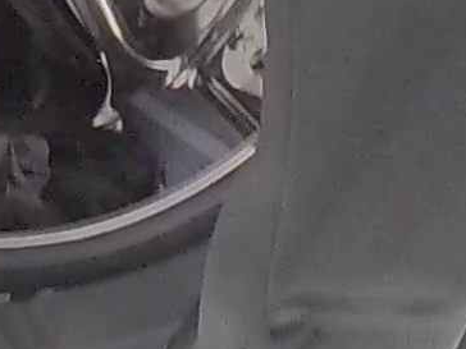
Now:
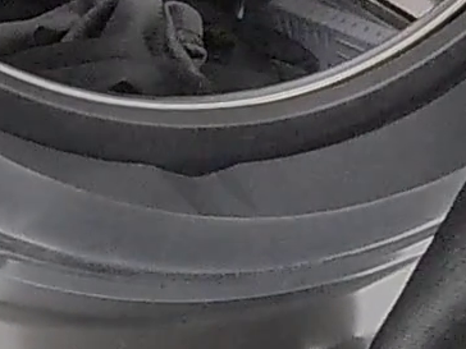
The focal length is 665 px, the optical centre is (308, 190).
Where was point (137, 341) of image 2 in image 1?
out of view
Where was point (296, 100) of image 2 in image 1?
[106, 236]
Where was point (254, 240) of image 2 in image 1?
out of view
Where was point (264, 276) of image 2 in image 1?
out of view
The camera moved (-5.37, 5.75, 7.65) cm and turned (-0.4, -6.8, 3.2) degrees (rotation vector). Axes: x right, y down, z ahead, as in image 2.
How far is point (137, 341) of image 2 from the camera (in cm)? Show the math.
In image 1: out of view, so can't triangulate
Depth ~ 18.3 cm
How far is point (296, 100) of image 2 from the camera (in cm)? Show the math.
In image 1: (106, 236)
Lens distortion: too large to triangulate
Depth ~ 24.2 cm
